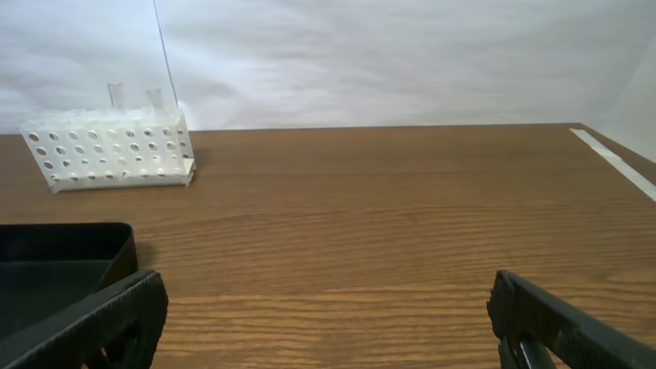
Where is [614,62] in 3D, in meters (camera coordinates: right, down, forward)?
(0.520, -0.229, 0.603)

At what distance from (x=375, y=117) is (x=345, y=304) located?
1.365 feet

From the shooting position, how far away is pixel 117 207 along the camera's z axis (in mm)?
413

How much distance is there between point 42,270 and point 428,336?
1.196 feet

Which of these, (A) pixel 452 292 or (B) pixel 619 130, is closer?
(A) pixel 452 292

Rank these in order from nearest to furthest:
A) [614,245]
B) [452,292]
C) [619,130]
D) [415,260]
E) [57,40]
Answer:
[452,292]
[415,260]
[614,245]
[57,40]
[619,130]

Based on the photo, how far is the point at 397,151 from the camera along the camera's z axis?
1.812ft

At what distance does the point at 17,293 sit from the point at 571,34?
0.829m

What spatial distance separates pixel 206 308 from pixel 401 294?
0.173 m

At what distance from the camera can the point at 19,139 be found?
1.881ft

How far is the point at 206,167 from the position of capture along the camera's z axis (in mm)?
499

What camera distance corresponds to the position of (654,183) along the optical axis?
47.7 cm

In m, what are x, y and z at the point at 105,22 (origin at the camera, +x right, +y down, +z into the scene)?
(-0.341, -0.254, 0.506)

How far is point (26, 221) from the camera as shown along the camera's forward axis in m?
0.388

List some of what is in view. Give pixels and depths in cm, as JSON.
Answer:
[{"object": "rack", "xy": [111, 149], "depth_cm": 42.2}, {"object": "test tubes", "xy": [114, 94], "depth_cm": 54.5}]

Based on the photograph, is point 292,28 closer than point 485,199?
No

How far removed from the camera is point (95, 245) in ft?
1.058

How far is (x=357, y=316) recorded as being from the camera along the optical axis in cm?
28.5
